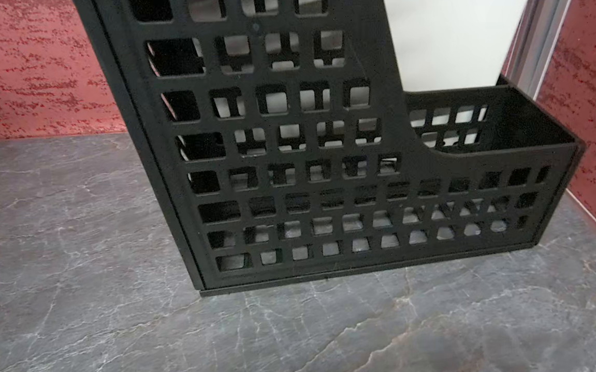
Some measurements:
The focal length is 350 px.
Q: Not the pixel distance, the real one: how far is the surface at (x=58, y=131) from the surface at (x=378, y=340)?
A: 44 centimetres
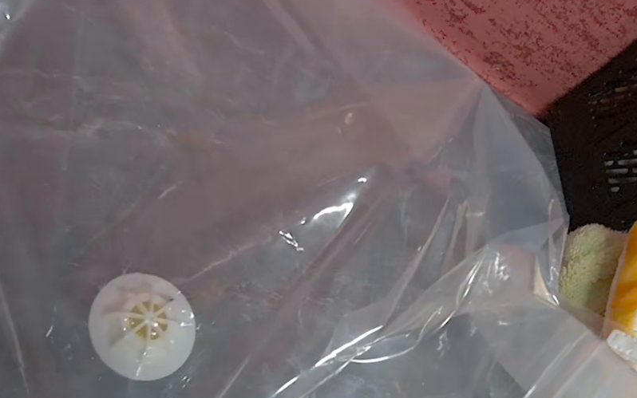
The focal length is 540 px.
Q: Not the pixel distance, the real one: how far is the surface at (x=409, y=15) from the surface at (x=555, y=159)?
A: 24 centimetres
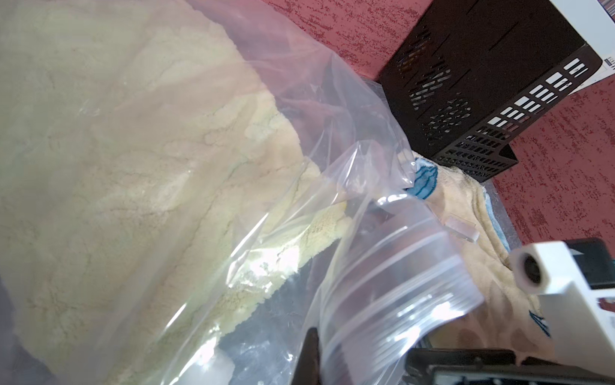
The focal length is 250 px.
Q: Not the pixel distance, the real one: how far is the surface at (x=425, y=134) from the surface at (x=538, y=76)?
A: 18 centimetres
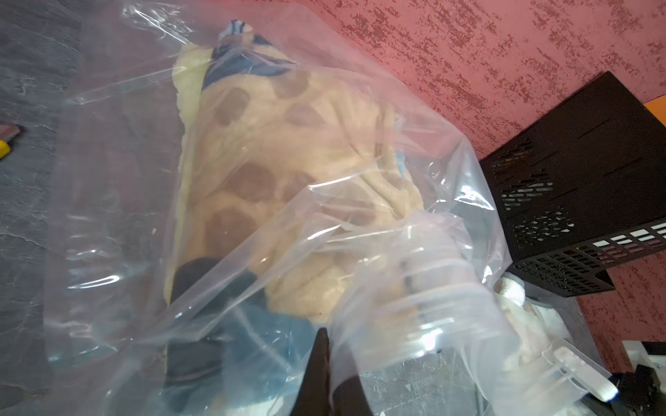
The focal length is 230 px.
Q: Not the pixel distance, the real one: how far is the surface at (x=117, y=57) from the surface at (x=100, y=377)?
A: 32 centimetres
